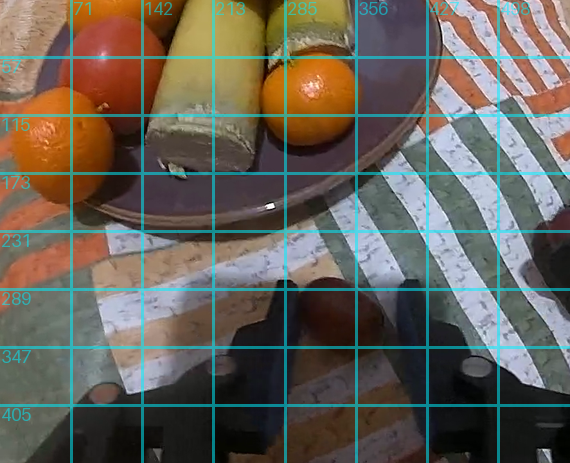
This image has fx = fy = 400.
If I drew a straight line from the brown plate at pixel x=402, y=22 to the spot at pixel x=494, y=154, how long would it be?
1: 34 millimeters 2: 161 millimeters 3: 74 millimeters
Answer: 3
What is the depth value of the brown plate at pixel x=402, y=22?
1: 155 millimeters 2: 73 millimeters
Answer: 1
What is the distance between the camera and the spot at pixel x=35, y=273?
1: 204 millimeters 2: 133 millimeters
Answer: 2
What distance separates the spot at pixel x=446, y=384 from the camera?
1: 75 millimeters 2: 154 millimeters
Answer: 1
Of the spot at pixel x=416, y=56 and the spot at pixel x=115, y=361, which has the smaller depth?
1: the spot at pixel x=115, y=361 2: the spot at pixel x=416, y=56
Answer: 1
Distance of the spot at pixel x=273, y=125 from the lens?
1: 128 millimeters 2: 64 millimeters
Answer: 1
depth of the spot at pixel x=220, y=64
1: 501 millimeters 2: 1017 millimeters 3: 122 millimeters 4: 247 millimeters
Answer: 3
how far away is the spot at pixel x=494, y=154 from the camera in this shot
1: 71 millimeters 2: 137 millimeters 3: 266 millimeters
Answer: 2
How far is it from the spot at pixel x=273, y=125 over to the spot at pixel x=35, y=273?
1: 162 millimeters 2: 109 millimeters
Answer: 2
